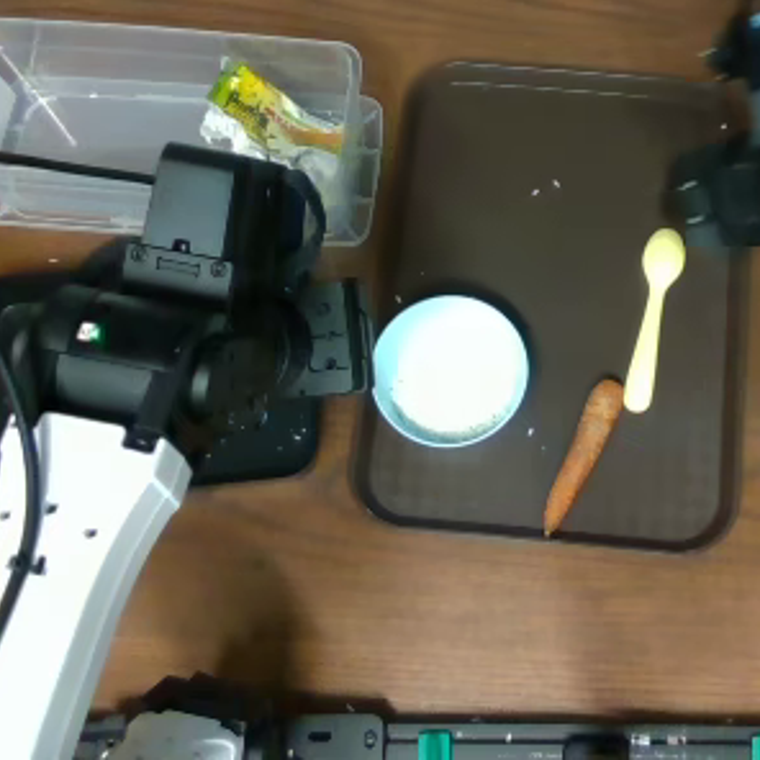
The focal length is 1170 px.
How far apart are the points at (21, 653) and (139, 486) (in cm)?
7.2
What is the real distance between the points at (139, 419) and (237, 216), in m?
0.124
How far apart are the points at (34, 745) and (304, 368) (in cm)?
27.0
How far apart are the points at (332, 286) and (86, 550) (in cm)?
23.8
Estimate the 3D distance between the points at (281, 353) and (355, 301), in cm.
7.5
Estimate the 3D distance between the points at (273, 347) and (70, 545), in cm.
17.7
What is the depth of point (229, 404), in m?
0.518
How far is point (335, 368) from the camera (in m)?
0.648
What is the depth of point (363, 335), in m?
0.666
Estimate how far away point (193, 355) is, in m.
0.478
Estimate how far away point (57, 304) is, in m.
0.485
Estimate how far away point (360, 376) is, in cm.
66.6
